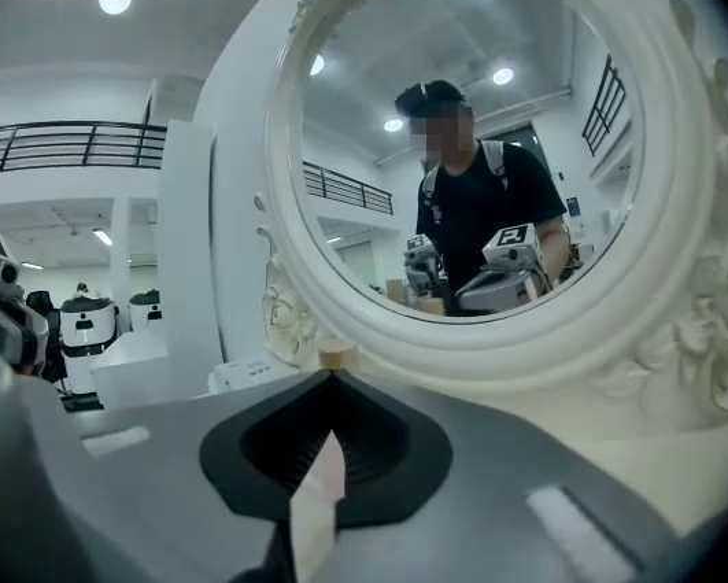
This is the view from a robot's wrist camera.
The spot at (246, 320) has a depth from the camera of 58.8 cm.
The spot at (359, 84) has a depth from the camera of 263.5 cm.
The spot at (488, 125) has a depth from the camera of 374.3 cm.
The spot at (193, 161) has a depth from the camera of 69.3 cm.
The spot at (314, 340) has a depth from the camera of 28.9 cm.
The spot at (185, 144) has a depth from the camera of 64.7 cm.
